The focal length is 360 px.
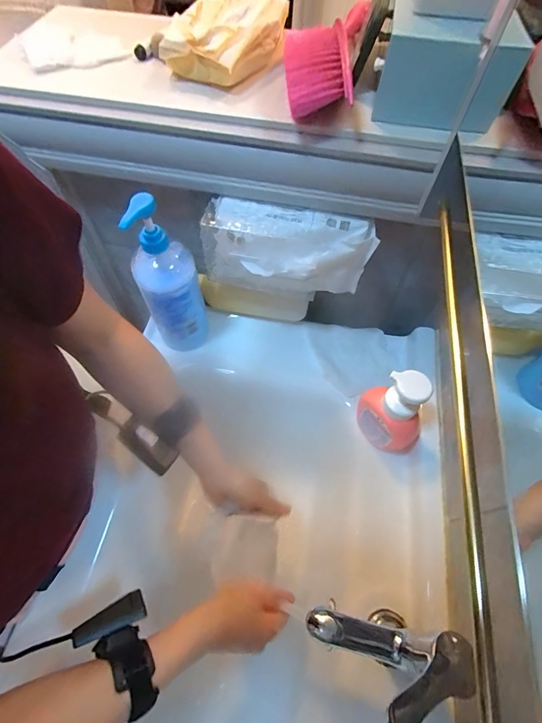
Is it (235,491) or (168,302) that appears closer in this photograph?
(235,491)

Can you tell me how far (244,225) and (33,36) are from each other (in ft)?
1.298

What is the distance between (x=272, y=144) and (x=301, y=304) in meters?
0.229

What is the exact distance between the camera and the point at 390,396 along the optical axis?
0.477 metres

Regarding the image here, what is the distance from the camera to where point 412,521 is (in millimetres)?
484

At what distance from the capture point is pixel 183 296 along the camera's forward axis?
0.524m

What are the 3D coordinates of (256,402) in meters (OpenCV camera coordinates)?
(-0.027, 0.073, 0.631)

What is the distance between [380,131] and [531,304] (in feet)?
0.990

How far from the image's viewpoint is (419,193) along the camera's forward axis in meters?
0.448

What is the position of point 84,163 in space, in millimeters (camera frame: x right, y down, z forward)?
(-260, -275, 504)

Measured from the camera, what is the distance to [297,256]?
0.495m

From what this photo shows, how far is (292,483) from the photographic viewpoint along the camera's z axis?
23.32 inches

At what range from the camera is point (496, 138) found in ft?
1.400

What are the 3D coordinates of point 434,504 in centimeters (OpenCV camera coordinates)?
(21.6, 19.0, 47.4)

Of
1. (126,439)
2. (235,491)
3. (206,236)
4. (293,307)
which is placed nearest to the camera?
(126,439)

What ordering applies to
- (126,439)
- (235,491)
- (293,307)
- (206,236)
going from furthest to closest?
(293,307), (206,236), (235,491), (126,439)

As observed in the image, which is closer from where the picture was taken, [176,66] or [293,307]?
[176,66]

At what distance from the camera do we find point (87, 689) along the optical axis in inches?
11.29

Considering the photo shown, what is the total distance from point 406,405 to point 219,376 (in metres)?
0.322

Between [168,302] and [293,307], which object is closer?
[168,302]

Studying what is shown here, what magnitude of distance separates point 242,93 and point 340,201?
0.186 m

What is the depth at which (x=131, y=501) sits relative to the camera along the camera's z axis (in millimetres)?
525

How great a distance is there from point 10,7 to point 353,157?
81.26 inches
